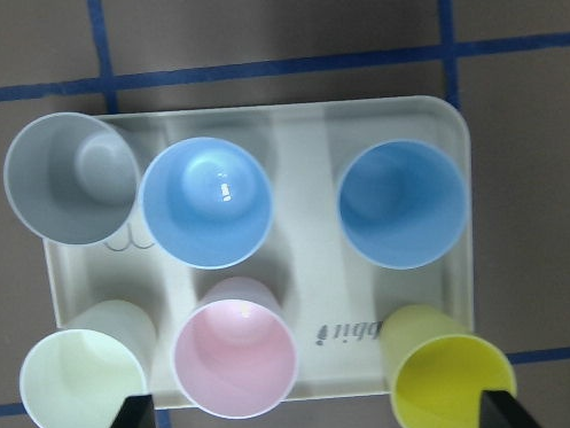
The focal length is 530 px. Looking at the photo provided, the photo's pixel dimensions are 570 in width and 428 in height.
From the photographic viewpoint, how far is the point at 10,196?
11.88 inches

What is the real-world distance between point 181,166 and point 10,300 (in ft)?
0.552

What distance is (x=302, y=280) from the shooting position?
39.3cm

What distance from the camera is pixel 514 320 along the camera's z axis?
41.5 centimetres

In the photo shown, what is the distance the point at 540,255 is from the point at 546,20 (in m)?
0.170

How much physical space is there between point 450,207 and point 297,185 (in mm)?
110

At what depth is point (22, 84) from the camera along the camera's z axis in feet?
1.198

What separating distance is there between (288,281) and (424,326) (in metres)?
0.102

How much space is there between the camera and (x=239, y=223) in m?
0.358

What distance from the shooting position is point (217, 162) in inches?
14.40

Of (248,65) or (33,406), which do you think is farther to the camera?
(248,65)

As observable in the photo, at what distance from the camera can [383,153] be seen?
35.5 cm

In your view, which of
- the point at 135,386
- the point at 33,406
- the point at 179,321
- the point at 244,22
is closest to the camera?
the point at 33,406

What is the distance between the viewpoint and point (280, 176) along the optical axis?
1.243 feet

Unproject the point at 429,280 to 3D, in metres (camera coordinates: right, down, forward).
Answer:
(0.108, 0.050, 0.401)

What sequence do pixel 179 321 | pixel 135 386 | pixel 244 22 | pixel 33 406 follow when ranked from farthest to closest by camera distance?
pixel 179 321 > pixel 244 22 > pixel 135 386 > pixel 33 406

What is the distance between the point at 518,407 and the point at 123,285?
0.307 m

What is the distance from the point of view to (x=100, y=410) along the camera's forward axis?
0.329 metres

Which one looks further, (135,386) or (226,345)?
(226,345)

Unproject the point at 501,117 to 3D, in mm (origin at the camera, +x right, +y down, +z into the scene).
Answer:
(156, -69, 387)

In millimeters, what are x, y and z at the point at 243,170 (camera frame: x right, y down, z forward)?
(-28, -30, 366)

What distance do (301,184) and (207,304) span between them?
119 mm

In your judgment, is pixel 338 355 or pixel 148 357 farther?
pixel 338 355
